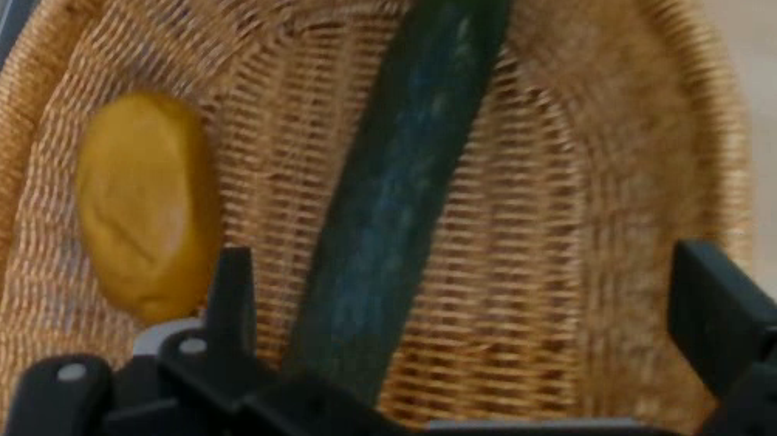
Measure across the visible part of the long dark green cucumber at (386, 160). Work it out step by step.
True size ≈ 3.8 cm
Edges: (350, 148), (450, 183)
Apparent size = √((450 − 350)² + (183 − 148)²) = 106 px
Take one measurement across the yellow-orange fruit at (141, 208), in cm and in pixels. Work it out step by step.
True size ≈ 5.5 cm
Edges: (78, 218), (219, 197)
Apparent size = √((219 − 78)² + (218 − 197)²) = 143 px
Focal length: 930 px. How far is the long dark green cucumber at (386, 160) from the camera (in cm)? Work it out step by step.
Depth = focal length × true size / apparent size = 930 × 3.8 / 106 = 33.3 cm
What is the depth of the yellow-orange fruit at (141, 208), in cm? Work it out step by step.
Depth = focal length × true size / apparent size = 930 × 5.5 / 143 = 35.8 cm
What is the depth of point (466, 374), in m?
0.35
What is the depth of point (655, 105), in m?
0.32
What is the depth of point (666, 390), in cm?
30.6
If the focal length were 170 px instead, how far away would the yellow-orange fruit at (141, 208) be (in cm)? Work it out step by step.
Depth = focal length × true size / apparent size = 170 × 5.5 / 143 = 6.5 cm
